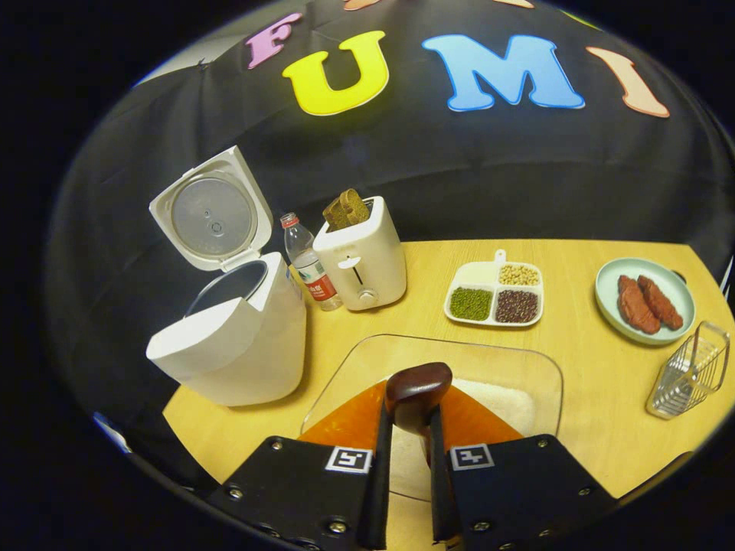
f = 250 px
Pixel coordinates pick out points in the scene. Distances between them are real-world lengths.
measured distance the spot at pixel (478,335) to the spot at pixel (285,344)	11.5 inches
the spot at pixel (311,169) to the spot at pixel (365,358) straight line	24.5 inches
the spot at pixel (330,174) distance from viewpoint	26.7 inches
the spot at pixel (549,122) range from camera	13.5 inches
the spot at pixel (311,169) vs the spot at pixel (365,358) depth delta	12.1 inches
